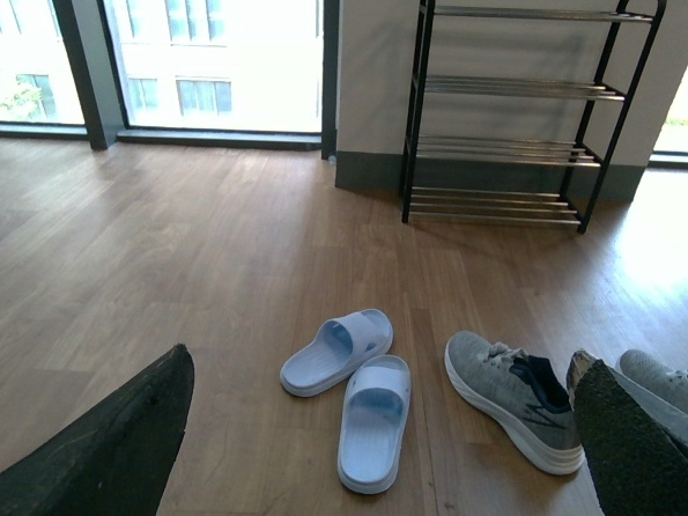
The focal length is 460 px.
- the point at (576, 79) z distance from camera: 123 centimeters
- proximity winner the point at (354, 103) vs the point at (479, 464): the point at (479, 464)
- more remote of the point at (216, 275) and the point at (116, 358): the point at (216, 275)
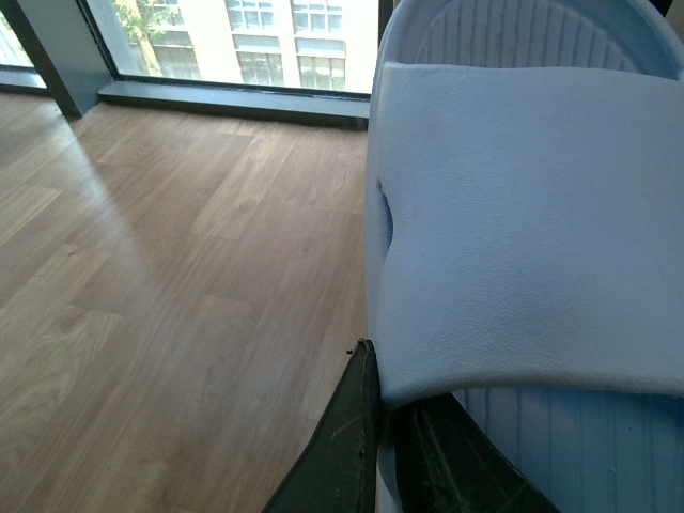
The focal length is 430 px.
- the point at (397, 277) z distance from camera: 8 centimeters
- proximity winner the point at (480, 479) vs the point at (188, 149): the point at (480, 479)
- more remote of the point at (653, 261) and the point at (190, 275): the point at (190, 275)
